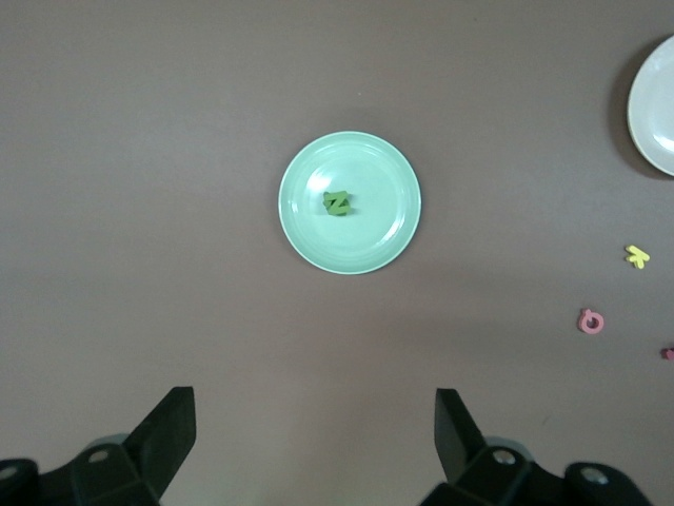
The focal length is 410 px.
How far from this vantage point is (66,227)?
24.27 inches

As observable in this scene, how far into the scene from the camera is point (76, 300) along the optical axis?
630mm

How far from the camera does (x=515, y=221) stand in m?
0.596

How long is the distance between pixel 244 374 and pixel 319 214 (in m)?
0.276

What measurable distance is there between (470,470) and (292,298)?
1.736 ft

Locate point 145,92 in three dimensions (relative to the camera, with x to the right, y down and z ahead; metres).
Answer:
(-0.283, -0.240, 0.589)

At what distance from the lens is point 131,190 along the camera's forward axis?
23.88 inches

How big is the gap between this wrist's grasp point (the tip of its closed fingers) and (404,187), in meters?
0.461

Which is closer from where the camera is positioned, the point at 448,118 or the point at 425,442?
the point at 448,118

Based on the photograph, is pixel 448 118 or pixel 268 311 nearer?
pixel 448 118

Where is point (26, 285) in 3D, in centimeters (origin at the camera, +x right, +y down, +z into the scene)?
(-48.8, 4.3, 63.0)

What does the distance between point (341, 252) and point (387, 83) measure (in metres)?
0.249

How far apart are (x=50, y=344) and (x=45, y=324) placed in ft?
0.108

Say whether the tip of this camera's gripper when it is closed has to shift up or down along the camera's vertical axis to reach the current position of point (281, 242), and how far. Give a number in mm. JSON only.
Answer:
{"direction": "up", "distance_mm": 84}

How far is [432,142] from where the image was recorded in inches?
23.04

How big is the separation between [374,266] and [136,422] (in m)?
0.459

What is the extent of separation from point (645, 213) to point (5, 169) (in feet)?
3.112

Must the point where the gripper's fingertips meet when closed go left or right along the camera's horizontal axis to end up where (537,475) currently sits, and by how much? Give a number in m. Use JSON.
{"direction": "right", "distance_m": 0.061}

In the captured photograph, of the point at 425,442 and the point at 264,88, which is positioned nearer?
the point at 264,88

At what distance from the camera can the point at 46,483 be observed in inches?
3.99

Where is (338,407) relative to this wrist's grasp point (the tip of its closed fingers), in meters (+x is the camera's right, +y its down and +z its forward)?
(0.007, 0.173, 0.474)

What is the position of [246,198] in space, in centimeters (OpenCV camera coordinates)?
(-13.8, -8.7, 60.4)

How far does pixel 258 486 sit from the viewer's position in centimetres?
66.0

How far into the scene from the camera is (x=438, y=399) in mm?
142

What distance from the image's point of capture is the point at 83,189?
0.609 m
